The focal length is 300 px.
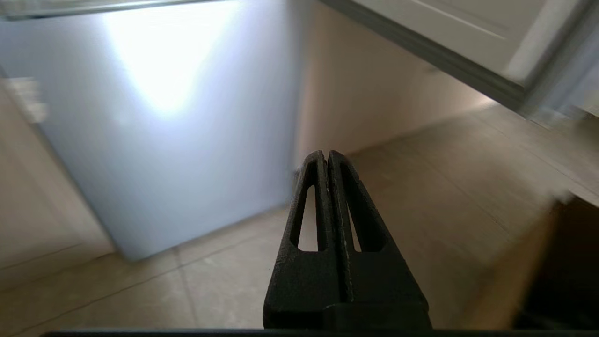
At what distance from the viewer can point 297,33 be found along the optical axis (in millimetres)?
742

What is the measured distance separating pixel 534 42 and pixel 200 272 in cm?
101.8

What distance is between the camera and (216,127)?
802 millimetres

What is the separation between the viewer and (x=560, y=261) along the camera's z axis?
94.5cm

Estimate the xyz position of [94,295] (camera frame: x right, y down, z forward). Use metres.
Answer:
(-0.632, 0.388, 0.926)

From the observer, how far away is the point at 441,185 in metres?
1.360

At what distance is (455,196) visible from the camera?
1.323 metres

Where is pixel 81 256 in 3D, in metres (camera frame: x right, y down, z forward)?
(-0.709, 0.283, 0.975)

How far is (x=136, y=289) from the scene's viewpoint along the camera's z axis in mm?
953

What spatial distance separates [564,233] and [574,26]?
877 mm

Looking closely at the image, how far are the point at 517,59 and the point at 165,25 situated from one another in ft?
1.926

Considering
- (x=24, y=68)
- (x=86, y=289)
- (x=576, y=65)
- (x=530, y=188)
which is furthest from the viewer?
(x=530, y=188)

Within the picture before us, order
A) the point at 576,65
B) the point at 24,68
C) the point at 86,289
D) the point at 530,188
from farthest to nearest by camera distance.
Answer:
the point at 530,188 > the point at 86,289 > the point at 24,68 > the point at 576,65

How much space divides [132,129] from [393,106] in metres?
0.984

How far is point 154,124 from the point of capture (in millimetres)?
712

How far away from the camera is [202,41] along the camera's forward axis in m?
0.642

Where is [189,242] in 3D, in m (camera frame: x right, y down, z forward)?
(-0.393, 0.259, 1.074)

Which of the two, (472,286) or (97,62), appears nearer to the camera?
(97,62)

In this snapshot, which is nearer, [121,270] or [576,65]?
[576,65]

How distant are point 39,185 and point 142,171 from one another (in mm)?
246

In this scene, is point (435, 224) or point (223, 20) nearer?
point (223, 20)

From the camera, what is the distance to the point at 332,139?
1.212 meters

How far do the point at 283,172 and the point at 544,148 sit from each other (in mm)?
1453
